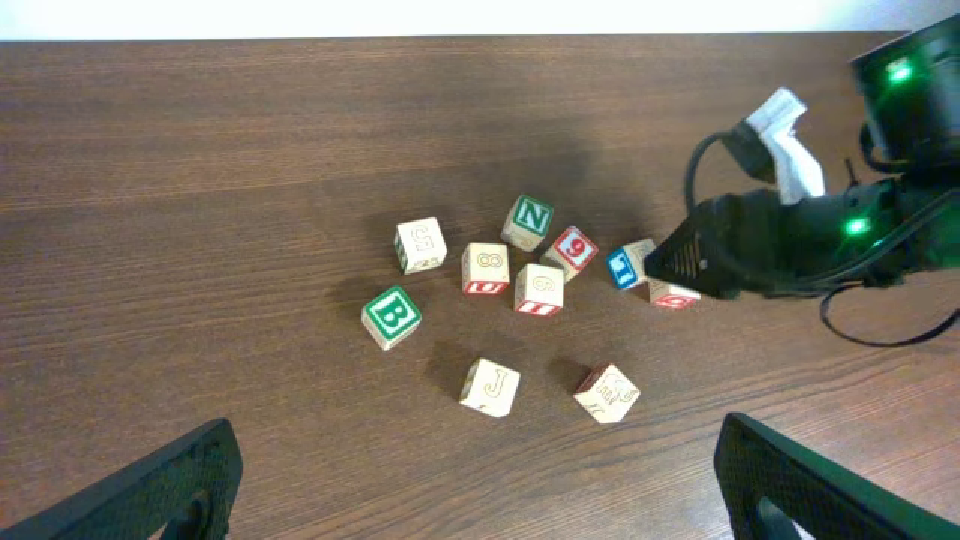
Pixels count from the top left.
The pale block at [491, 381] appears at a camera distance of 33.3 cm.
The red-bordered block at [477, 287] and the pale block at [491, 381] sit about 7.5 cm from each other.
Measured across, the pale block at [491, 381] comes to 3.4 cm.
